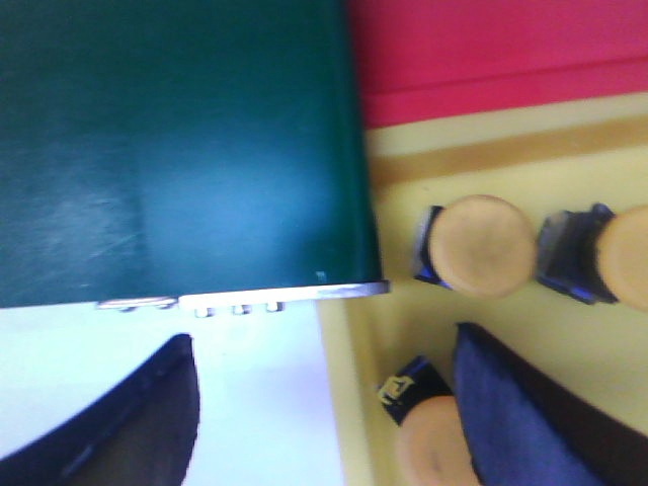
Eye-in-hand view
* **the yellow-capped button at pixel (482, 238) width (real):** 38mm
